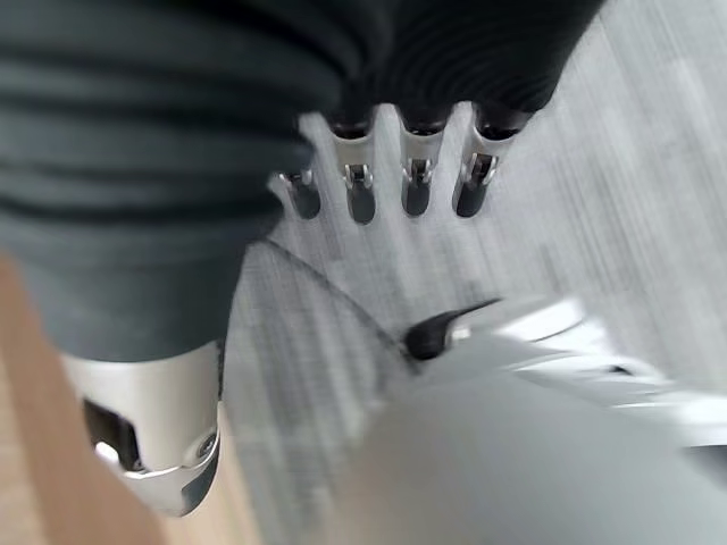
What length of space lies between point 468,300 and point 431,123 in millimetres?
510

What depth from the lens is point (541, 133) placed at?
23.54 inches

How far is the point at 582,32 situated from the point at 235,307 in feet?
2.00

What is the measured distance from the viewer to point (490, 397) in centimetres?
15.9

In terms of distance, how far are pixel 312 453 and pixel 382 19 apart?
62.4cm

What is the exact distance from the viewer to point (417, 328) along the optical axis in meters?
0.59

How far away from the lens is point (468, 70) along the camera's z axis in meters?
0.08

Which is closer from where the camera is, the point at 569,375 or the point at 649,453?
the point at 649,453

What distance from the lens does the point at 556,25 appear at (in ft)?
0.23

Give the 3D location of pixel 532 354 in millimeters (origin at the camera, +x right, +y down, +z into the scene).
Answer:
(112, 39, 215)

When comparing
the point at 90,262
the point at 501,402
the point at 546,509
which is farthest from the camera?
the point at 501,402

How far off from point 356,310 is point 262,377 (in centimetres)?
19.6

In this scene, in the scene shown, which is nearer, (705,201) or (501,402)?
(501,402)

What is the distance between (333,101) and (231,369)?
608 mm

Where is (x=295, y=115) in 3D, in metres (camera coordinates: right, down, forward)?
(-0.009, -0.031, 0.064)

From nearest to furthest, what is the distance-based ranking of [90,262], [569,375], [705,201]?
[90,262], [569,375], [705,201]

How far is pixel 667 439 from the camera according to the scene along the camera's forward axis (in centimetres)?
11.9

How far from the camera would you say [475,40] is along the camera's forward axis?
0.231ft

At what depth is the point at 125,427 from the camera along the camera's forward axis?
7.1 cm

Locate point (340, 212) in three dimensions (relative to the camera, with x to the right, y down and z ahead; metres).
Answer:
(-0.008, -0.134, 0.623)

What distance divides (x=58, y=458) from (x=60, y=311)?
39.2 centimetres

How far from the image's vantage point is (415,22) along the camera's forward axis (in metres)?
0.07
